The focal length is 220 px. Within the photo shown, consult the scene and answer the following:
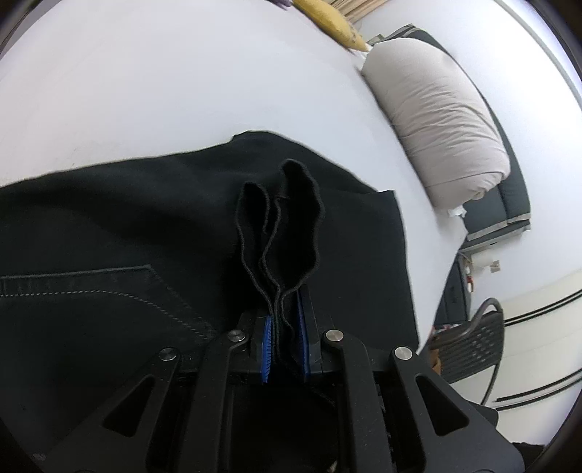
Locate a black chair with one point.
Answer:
(473, 342)

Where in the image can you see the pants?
[280, 218]

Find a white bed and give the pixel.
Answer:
(164, 84)

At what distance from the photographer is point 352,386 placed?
0.050 meters

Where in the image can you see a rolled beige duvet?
(444, 113)
